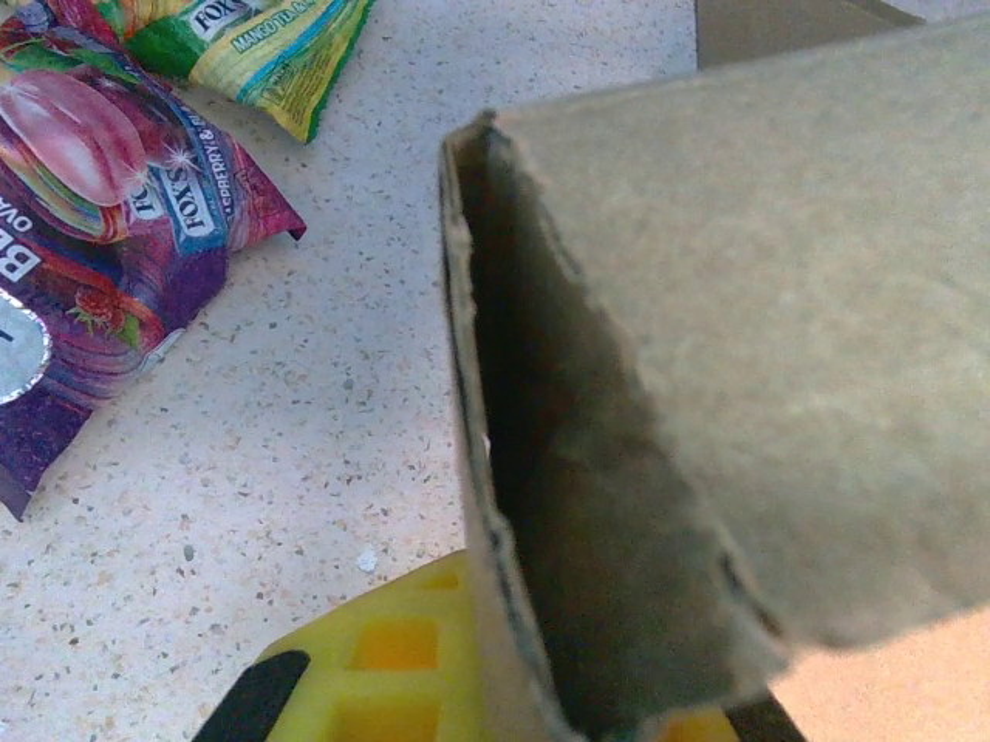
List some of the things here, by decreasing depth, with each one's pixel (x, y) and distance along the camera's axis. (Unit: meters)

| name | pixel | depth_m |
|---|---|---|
| green yellow candy bag | [282, 59] | 0.249 |
| purple candy bag | [124, 211] | 0.212 |

